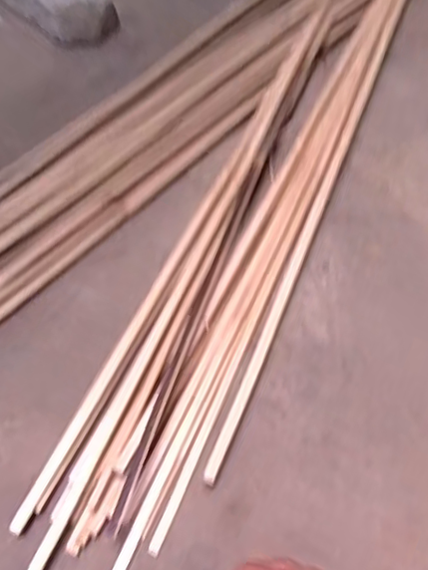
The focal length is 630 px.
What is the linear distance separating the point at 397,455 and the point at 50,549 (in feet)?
1.187

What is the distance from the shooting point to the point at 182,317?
69.8cm

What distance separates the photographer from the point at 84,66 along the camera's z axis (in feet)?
3.129

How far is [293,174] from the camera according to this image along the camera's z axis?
79.8cm

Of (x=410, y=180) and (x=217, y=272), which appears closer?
(x=217, y=272)

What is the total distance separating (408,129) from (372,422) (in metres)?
0.467

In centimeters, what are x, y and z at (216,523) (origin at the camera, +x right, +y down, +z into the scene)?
(0.3, 23.7, 62.0)

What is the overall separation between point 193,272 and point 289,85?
31.0cm

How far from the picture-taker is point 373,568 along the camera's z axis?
602mm

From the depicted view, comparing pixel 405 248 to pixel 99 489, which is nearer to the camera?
pixel 99 489

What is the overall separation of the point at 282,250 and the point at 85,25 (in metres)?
0.500

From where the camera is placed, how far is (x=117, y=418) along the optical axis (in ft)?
2.107

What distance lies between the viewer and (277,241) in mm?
763

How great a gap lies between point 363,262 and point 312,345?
14.4cm

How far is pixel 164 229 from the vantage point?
79.8 cm

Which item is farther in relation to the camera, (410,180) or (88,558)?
(410,180)

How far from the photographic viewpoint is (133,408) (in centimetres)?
64.7

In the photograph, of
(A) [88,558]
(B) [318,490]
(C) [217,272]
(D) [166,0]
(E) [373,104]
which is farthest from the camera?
(D) [166,0]

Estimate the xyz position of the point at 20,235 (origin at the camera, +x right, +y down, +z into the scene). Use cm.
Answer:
(-22.6, -5.8, 73.3)

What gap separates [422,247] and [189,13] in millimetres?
599

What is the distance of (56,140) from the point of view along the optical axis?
2.610 feet

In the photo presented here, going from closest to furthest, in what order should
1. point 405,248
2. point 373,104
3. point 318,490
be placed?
point 318,490
point 405,248
point 373,104

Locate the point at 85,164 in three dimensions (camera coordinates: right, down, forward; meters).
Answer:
(-0.160, -0.149, 0.784)
